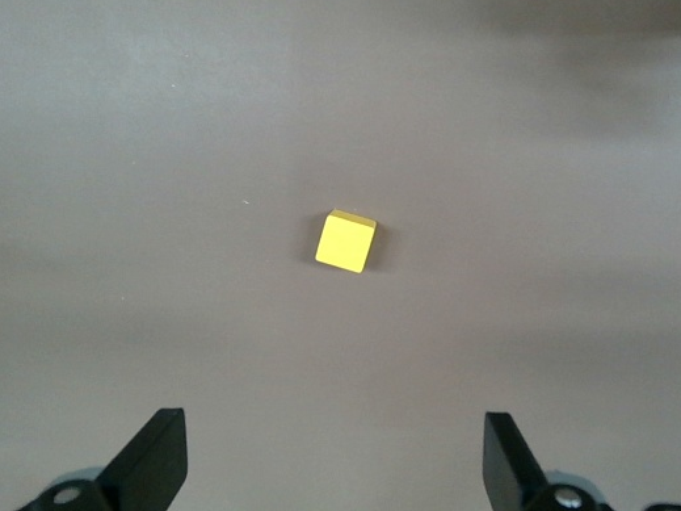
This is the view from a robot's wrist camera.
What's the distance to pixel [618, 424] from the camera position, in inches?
Looks like 22.6in.

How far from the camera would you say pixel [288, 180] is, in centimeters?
Pixel [288, 180] sits about 55.6cm away.

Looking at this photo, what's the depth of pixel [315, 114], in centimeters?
53.8cm.

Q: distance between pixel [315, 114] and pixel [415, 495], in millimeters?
About 467mm, straight-line.

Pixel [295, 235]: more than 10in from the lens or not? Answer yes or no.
yes

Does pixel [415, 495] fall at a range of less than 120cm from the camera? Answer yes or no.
yes

